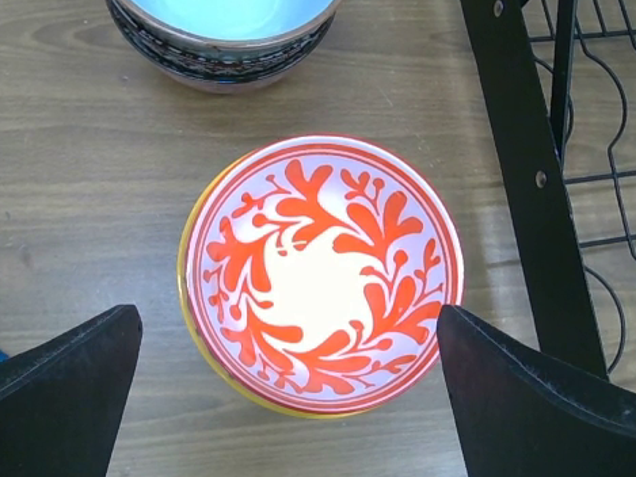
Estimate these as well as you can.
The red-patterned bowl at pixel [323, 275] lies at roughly 261 mm from the camera.
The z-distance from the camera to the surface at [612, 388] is 88 mm.
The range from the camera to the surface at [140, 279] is 284 mm.
